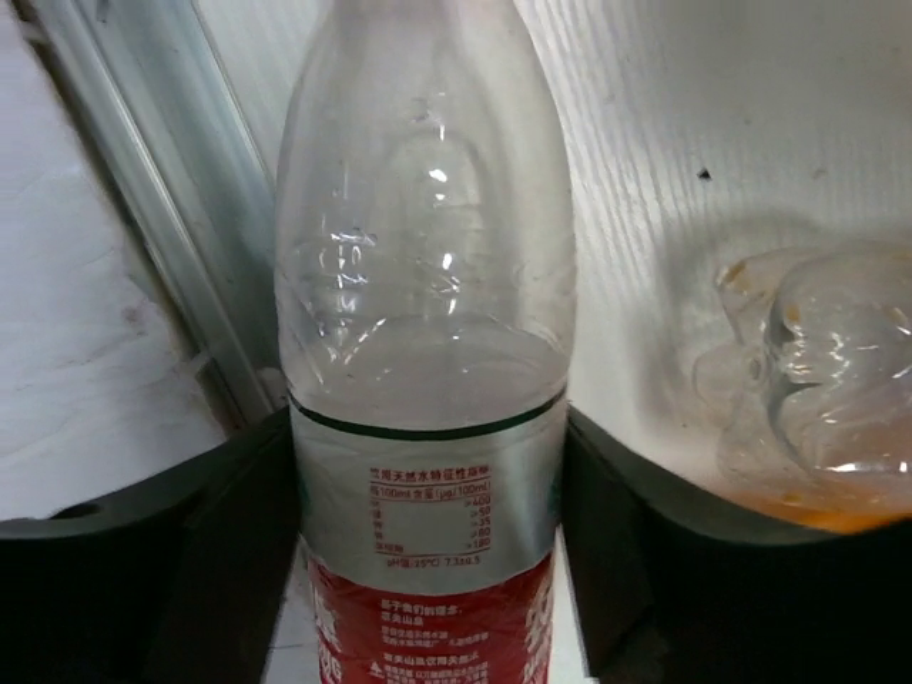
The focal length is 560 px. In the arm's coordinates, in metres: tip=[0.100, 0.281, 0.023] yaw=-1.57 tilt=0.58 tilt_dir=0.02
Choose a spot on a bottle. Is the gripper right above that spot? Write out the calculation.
Bottle: pixel (425, 264)
Spot straight below the gripper: (432, 412)
Gap right in the image ~ 0.001 m
Gap up in the image ~ 0.046 m
Image right, in the arm's axes = (cos(yaw), sin(yaw)) = (cos(-1.57), sin(-1.57)) = (0.001, -1.000)
Image up, in the arm's axes = (-sin(yaw), cos(yaw)) = (1.000, 0.001)
Move = gap right * image right + gap up * image up = 0.001 * (0.001, -1.000) + 0.046 * (1.000, 0.001) = (0.046, -0.001) m
Target = tip + move = (0.100, 0.281) + (0.046, -0.001) = (0.146, 0.280) m
Length of the move = sqrt(0.046**2 + (-0.001)**2) = 0.046 m
Lined up (within 0.02 m)? 0.046 >= 0.02, so no
